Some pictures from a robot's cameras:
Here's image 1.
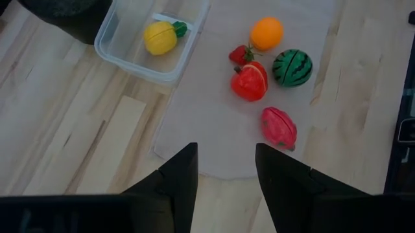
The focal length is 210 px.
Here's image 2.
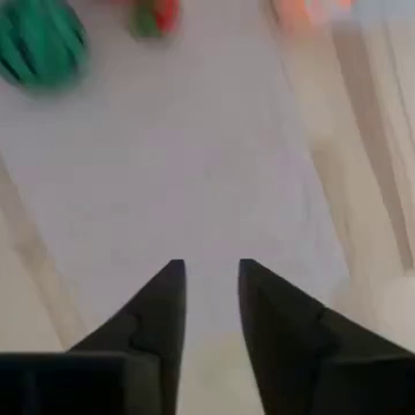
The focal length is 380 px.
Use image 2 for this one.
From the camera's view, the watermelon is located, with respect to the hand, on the left.
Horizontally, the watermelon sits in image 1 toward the right.
